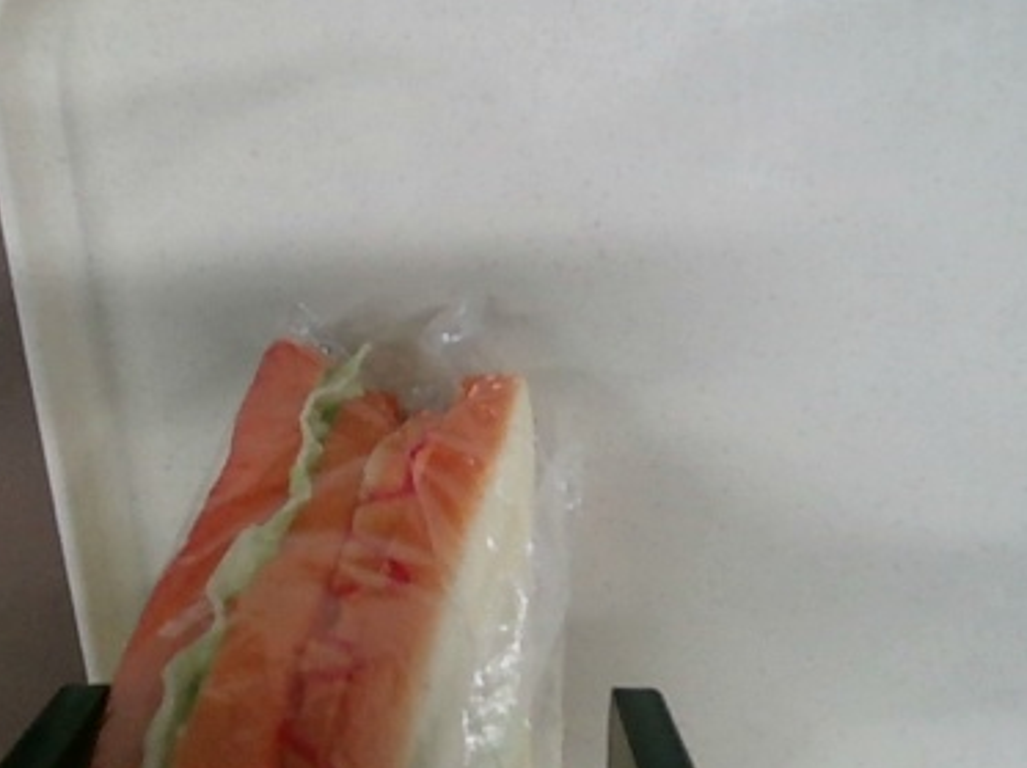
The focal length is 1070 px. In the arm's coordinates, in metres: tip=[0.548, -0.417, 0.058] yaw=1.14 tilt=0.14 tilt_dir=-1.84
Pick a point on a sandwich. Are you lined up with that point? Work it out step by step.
Sandwich: at (348, 587)
Spot straight below the gripper: (368, 722)
Offset right in the image ~ -0.002 m
Offset up in the image ~ 0.022 m
Image right, in the arm's axes = (cos(yaw), sin(yaw)) = (cos(1.14), sin(1.14)) = (0.418, 0.909)
Image up, in the arm's axes = (-sin(yaw), cos(yaw)) = (-0.909, 0.418)
Move = offset right * image right + offset up * image up = -0.002 * (0.418, 0.909) + 0.022 * (-0.909, 0.418) = (-0.021, 0.007) m
New position = tip + move = (0.548, -0.417) + (-0.021, 0.007) = (0.527, -0.410) m
Distance to move = sqrt((-0.021)**2 + 0.007**2) = 0.022 m
Lined up (within 0.02 m)? 0.022 >= 0.02, so no
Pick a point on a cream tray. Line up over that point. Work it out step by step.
Cream tray: at (882, 202)
Spot straight below the gripper: (368, 722)
Offset right in the image ~ 0.085 m
Offset up in the image ~ 0.076 m
Image right, in the arm's axes = (cos(yaw), sin(yaw)) = (cos(1.14), sin(1.14)) = (0.418, 0.909)
Image up, in the arm's axes = (-sin(yaw), cos(yaw)) = (-0.909, 0.418)
Move = offset right * image right + offset up * image up = 0.085 * (0.418, 0.909) + 0.076 * (-0.909, 0.418) = (-0.034, 0.109) m
New position = tip + move = (0.548, -0.417) + (-0.034, 0.109) = (0.514, -0.308) m
Distance to move = sqrt((-0.034)**2 + 0.109**2) = 0.114 m
Lined up already (within 0.02 m)? 0.114 >= 0.02, so no
